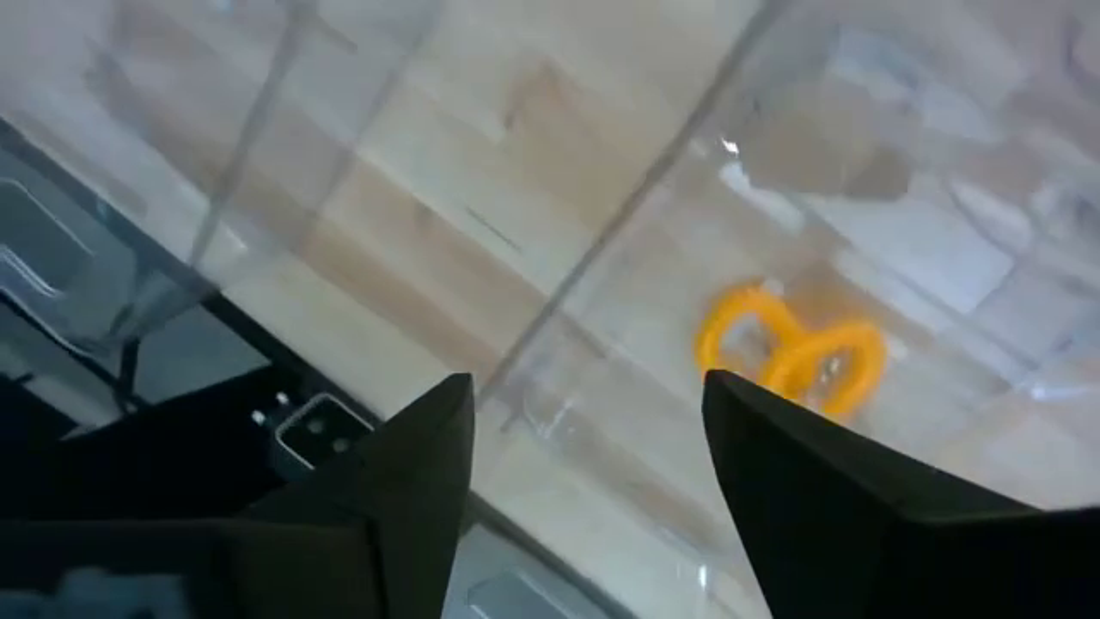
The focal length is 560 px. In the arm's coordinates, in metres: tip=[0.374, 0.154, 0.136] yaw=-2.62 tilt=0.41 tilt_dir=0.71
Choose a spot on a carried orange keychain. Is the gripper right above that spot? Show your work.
Carried orange keychain: pixel (808, 346)
Spot straight below the gripper: (713, 217)
Gap right in the image ≈ 0.045 m
Gap up in the image ≈ -0.043 m
Image right, in the arm's axes = (cos(yaw), sin(yaw)) = (cos(-2.62), sin(-2.62)) = (-0.867, -0.498)
Image up, in the arm's axes = (-sin(yaw), cos(yaw)) = (0.498, -0.867)
Move = gap right * image right + gap up * image up = 0.045 * (-0.867, -0.498) + (-0.043) * (0.498, -0.867) = (-0.060, 0.015) m
Goal = tip + move = (0.374, 0.154) + (-0.060, 0.015) = (0.314, 0.169) m
Distance to move = sqrt((-0.060)^2 + 0.015^2) = 0.062 m
Lined up (within 0.02 m)? 0.062 >= 0.02, so no
